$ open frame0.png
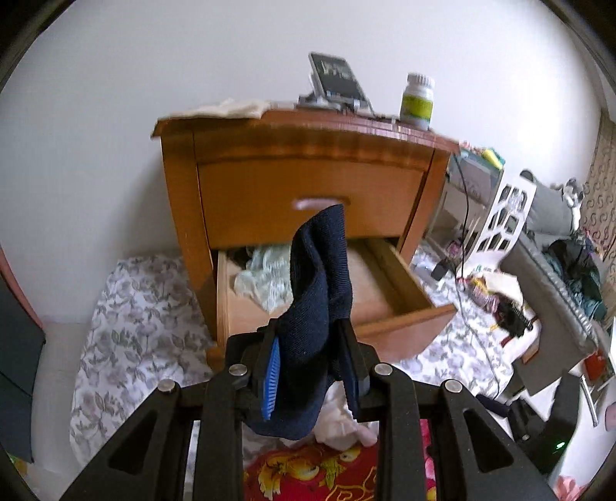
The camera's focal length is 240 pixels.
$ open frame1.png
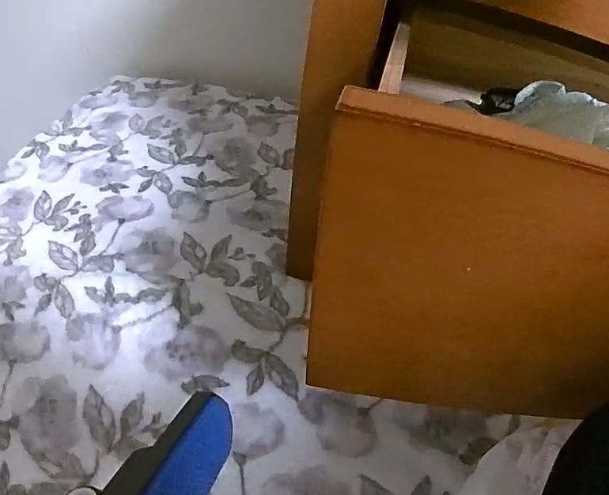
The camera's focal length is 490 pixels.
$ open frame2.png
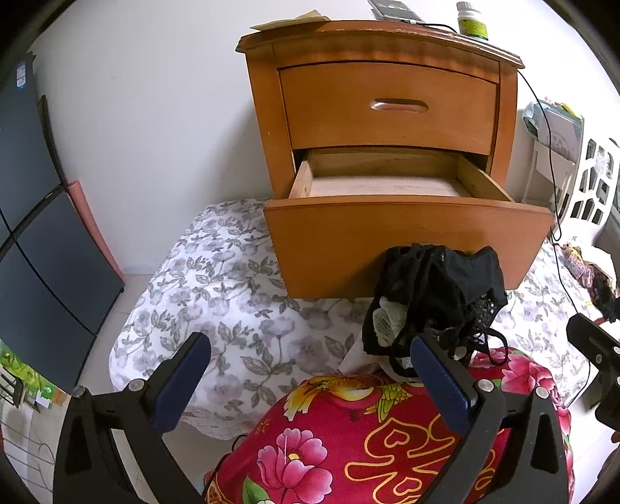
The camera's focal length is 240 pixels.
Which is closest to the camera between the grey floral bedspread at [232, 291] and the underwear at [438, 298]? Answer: From the camera's viewpoint, the closer of the grey floral bedspread at [232, 291] and the underwear at [438, 298] is the underwear.
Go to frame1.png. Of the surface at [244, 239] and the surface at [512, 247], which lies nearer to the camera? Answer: Between the surface at [244, 239] and the surface at [512, 247], the one closer to the camera is the surface at [512, 247].
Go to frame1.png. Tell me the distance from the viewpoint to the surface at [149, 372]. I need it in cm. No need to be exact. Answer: The surface at [149, 372] appears at a camera distance of 37 centimetres.
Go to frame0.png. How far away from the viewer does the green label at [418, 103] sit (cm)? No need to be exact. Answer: In camera coordinates, the green label at [418, 103] has a depth of 30 centimetres.
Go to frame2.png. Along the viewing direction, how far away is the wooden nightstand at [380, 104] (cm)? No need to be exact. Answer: The wooden nightstand at [380, 104] is at a depth of 30 centimetres.
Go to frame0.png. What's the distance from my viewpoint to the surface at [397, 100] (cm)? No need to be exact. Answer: The surface at [397, 100] appears at a camera distance of 59 centimetres.
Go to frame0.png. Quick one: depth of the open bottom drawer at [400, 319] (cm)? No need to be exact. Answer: The open bottom drawer at [400, 319] is at a depth of 30 centimetres.
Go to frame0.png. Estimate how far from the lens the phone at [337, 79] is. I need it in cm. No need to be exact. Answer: In camera coordinates, the phone at [337, 79] has a depth of 29 centimetres.
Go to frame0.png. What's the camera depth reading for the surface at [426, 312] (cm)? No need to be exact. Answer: The z-distance from the camera to the surface at [426, 312] is 32 centimetres.
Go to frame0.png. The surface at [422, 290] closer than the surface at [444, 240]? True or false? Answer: true
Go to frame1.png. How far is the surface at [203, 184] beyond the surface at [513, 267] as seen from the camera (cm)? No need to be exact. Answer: The depth of the surface at [203, 184] exceeds that of the surface at [513, 267] by 39 centimetres.
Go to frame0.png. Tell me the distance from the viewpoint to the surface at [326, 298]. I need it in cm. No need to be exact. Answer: Measured from the camera, the surface at [326, 298] is 11 centimetres away.
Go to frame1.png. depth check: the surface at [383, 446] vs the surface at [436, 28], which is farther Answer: Seen from the camera, of the surface at [383, 446] and the surface at [436, 28] the further one is the surface at [436, 28].
